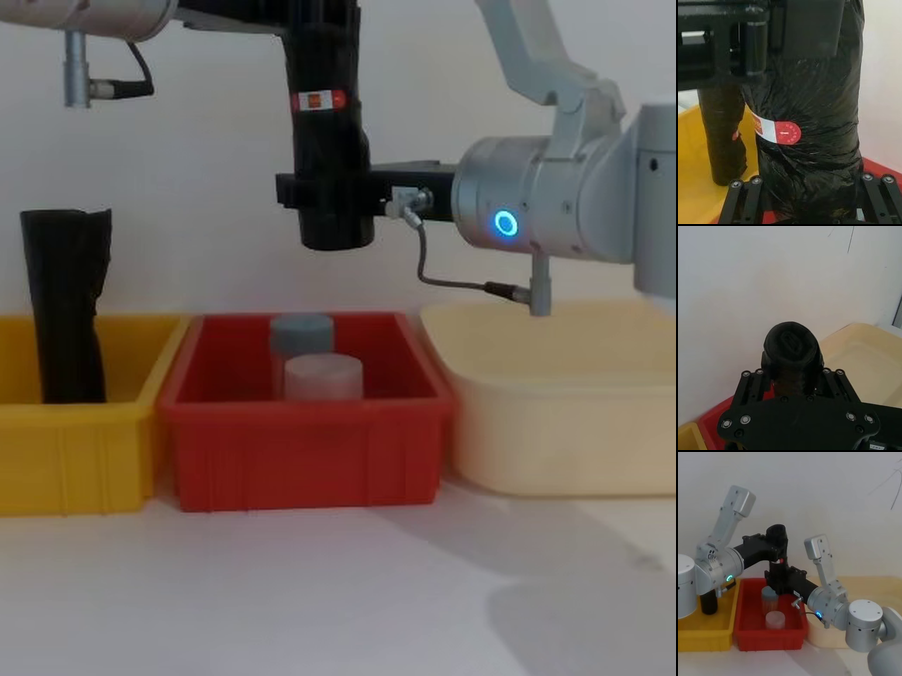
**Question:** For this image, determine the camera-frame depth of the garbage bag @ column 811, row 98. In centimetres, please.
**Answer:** 9.6

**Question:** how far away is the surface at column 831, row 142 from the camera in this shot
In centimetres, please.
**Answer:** 11.2

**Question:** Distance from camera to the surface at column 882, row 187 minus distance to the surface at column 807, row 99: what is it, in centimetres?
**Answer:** 3.3

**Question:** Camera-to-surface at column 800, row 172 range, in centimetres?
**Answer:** 12.0

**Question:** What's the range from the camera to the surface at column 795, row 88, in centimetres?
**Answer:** 9.3

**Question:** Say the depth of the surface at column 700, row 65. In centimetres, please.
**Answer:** 7.9

